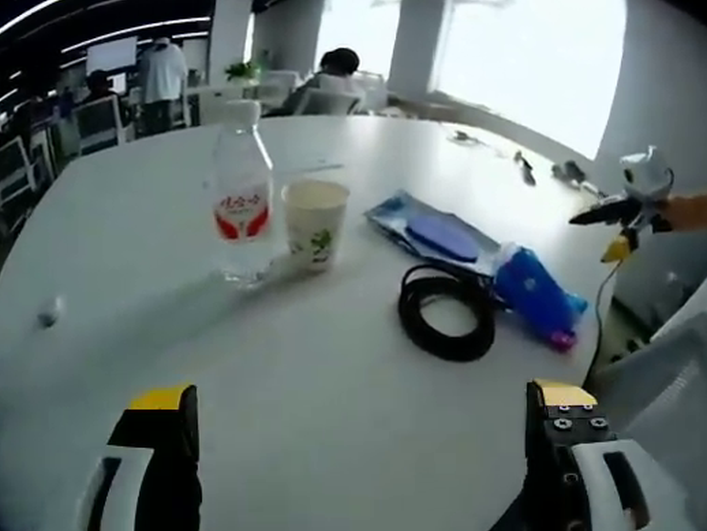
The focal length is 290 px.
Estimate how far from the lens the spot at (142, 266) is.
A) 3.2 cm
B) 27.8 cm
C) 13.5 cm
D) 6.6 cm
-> B
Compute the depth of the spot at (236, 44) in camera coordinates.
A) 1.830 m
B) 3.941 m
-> B
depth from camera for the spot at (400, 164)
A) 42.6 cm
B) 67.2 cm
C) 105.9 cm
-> B
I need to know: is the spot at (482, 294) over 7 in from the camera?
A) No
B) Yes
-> B
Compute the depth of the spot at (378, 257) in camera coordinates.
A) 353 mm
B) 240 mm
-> A
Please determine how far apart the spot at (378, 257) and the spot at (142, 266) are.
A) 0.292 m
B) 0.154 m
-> A
